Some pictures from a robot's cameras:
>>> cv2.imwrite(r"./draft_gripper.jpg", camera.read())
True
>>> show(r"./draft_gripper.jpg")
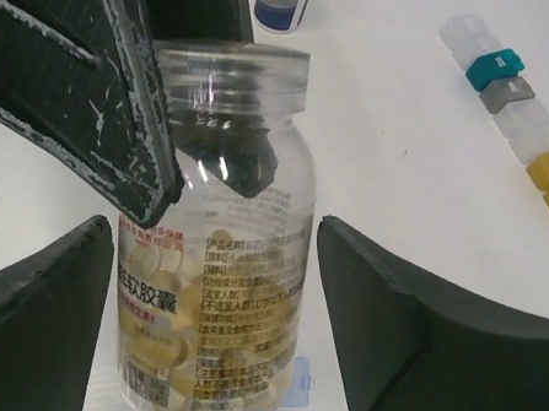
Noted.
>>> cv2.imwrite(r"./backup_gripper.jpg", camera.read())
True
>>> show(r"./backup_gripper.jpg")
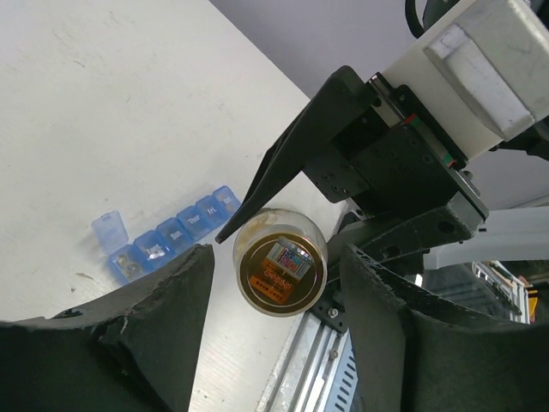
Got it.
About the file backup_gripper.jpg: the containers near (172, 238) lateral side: left
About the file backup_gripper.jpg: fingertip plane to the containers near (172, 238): 12.8 centimetres
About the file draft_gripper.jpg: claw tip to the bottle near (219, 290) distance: 4.2 centimetres
